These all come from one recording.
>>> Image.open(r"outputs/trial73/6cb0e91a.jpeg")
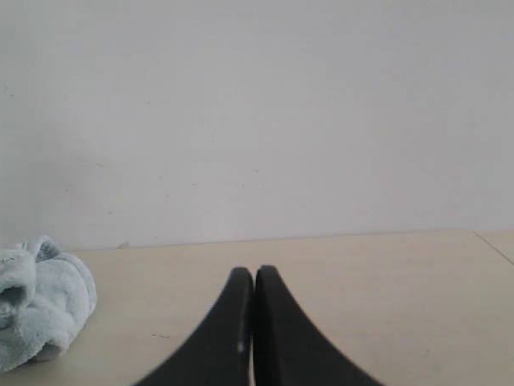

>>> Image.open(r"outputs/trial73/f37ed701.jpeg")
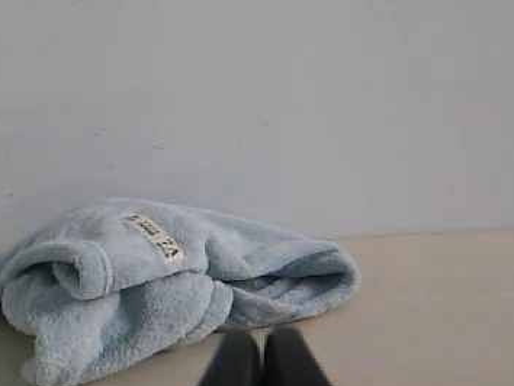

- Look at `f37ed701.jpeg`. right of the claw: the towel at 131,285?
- no
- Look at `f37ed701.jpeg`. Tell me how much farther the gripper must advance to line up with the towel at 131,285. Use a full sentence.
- Looking down the gripper's axis, the fingertips are behind the towel at 131,285 by 0.328m.
